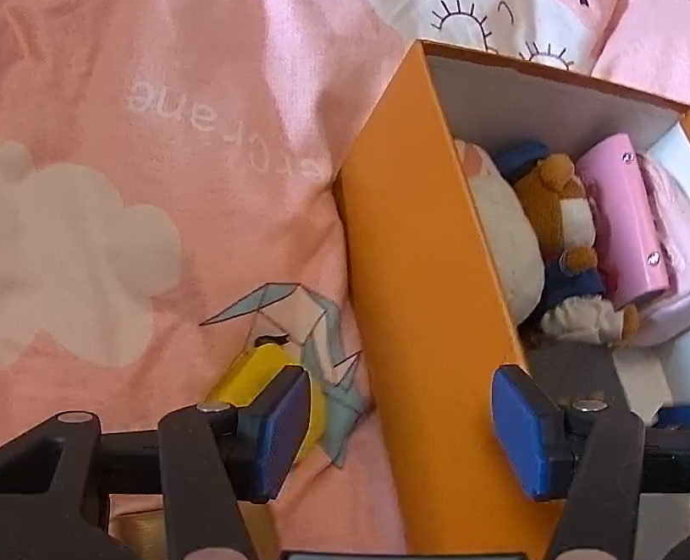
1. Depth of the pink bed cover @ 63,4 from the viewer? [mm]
In this image, the depth of the pink bed cover @ 63,4 is roughly 279 mm.
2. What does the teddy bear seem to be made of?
It seems to be made of soft, fuzzy plush fabric.
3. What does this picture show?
A gripper with blue pads is held above printed pink fabric, with a yellow object between its jaws and an open box of soft toys and other items to the right.
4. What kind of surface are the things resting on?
They are resting on pink fabric printed with pale cloud shapes, which looks like bedding.
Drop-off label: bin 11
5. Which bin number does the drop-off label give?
The label gives bin 11.
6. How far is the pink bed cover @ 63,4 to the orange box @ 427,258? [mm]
Going straight from the pink bed cover @ 63,4 to the orange box @ 427,258 covers 223 mm.
